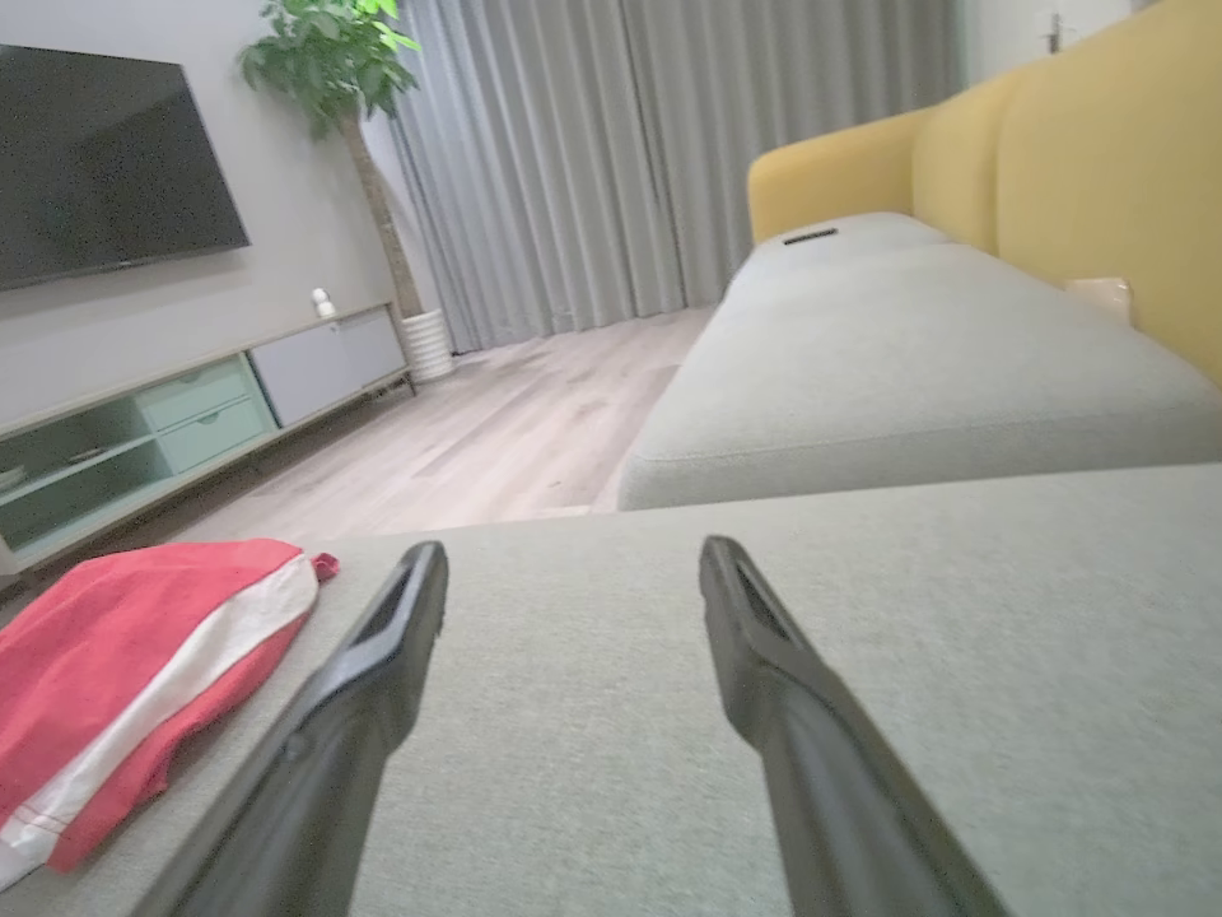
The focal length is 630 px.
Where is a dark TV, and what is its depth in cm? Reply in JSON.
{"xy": [35, 148], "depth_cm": 192.6}
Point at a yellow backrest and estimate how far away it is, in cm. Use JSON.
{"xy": [1189, 138], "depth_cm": 57.8}
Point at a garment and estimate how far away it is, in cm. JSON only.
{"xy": [141, 647], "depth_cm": 34.5}
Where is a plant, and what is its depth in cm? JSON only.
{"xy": [329, 55], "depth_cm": 287.3}
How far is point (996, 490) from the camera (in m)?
0.369
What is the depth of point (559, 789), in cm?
24.3
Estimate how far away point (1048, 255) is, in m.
1.004
